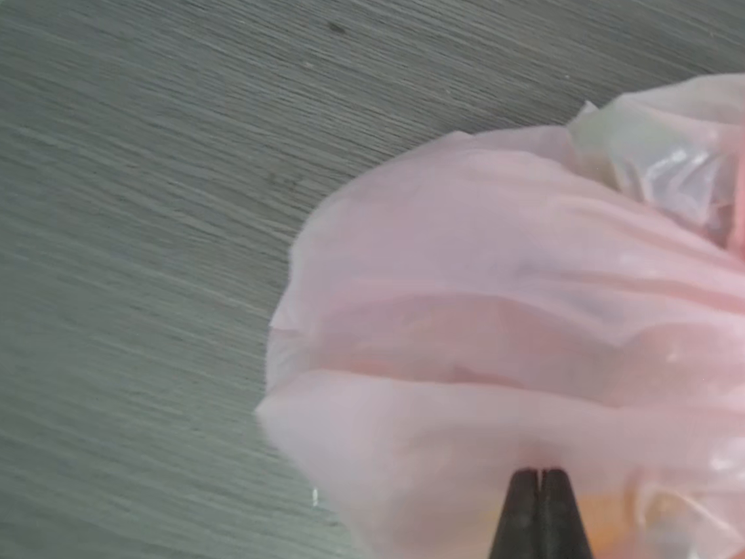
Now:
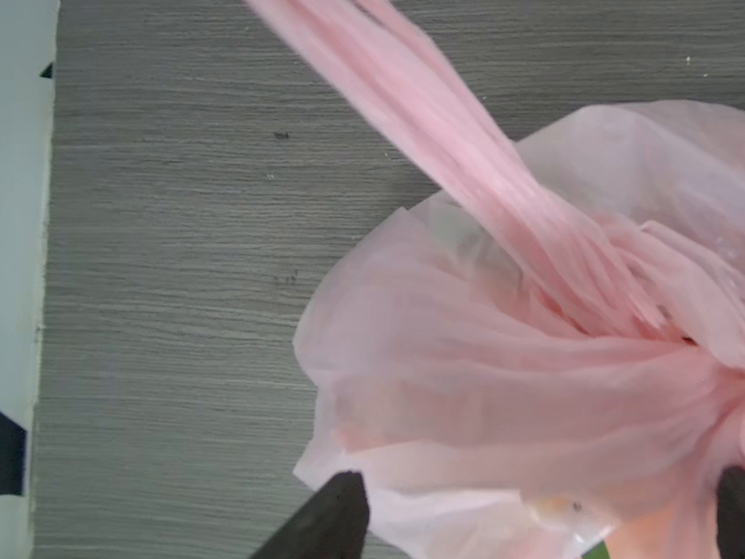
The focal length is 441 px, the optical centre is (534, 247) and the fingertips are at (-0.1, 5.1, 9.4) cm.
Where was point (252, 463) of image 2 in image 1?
[155, 388]
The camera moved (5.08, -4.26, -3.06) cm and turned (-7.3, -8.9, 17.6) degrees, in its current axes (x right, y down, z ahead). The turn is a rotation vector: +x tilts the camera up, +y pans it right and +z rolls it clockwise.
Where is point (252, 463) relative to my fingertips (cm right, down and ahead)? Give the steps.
In image 1: (155, 388)
Lens distortion: small
Without the rotation = (155, 388) rotated by (7.3, 8.9, -17.6) degrees = (314, 401)
Parallax in x = 314 − 252 = 62 px
Pixels from centre = 314 − 534 = -220 px
Depth = (focal length × move right − pixels from centre × move ahead) ÷ parallax = (441 × 5.08 − (-220) × (-3.06)) ÷ 62 = (2240.28 − 673.2) ÷ 62 = 1567.08 ÷ 62 = 25.3 cm
Right of the camera ≈ -16.3 cm
Down from the camera ≈ 11.7 cm
Offset = (right, down, depth) − fingertips = (-16.3, 11.7, 25.3) − (-0.1, 5.1, 9.4) = (-16.2, 6.6, 15.9) cm
Between the fingers? no
